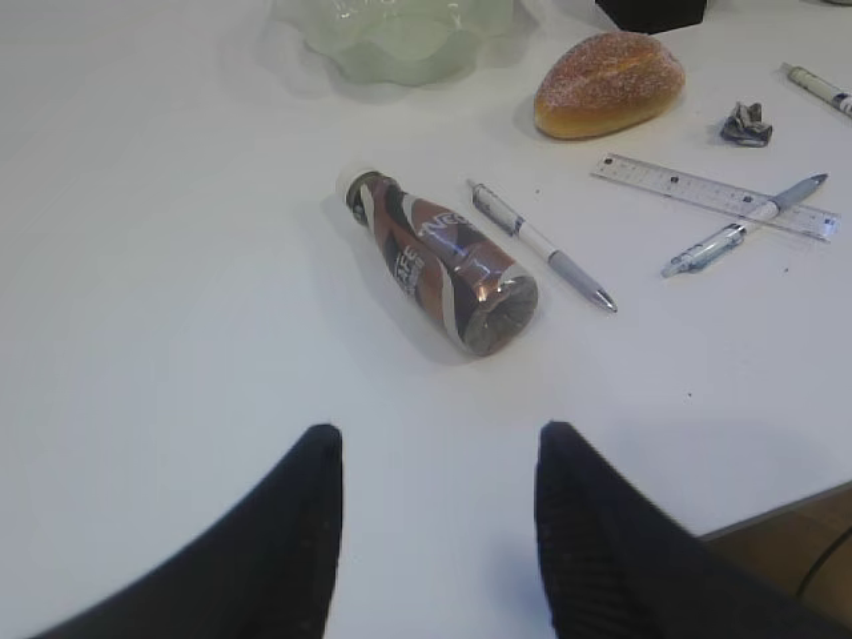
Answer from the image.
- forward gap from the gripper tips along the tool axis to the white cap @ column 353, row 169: 35.2 centimeters.
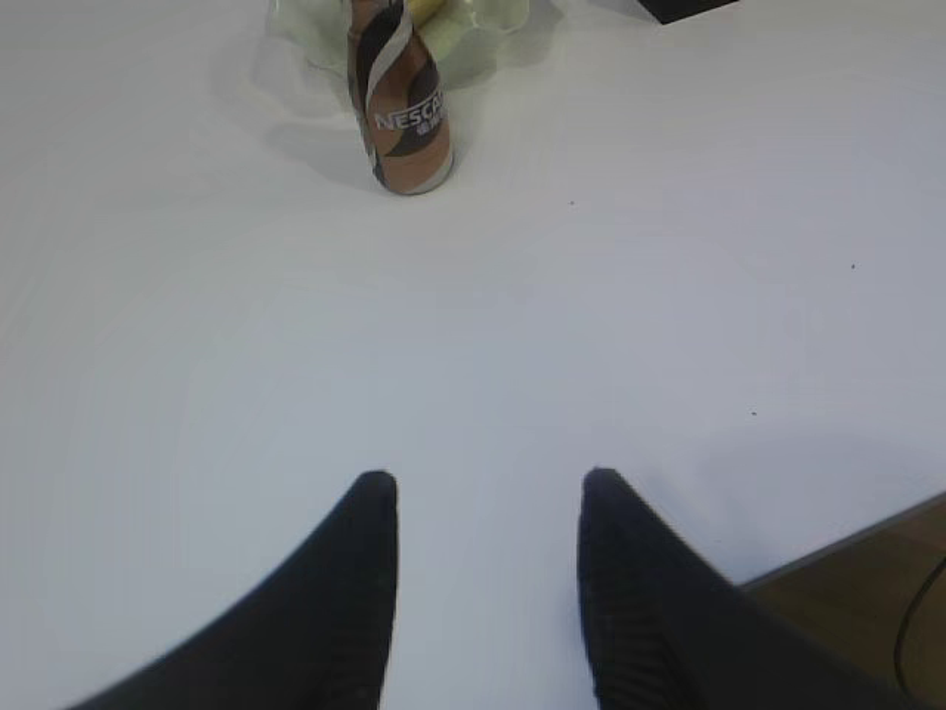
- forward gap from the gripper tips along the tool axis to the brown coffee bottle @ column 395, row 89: 35.4 centimeters.
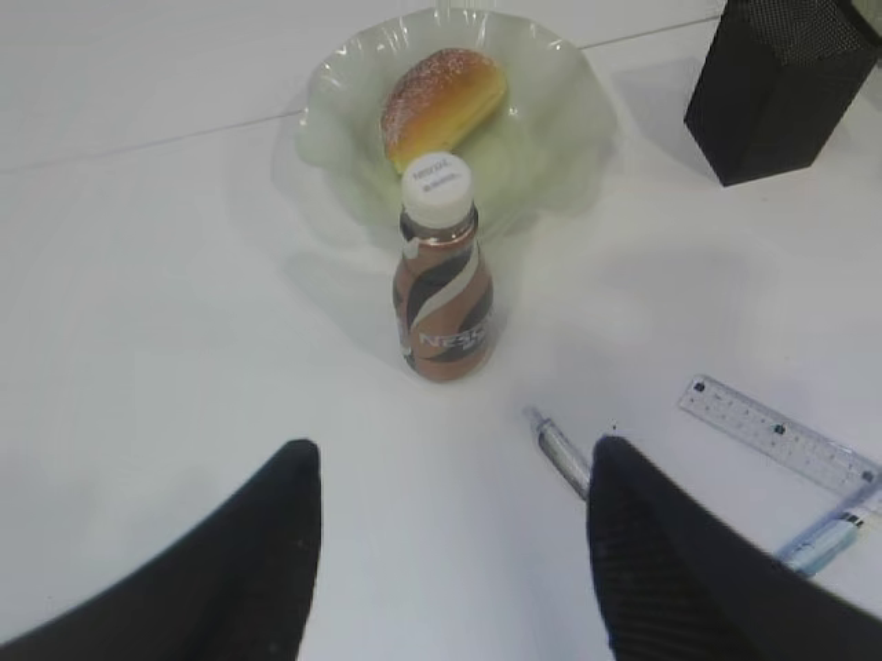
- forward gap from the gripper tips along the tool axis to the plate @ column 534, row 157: 42.3 centimeters.
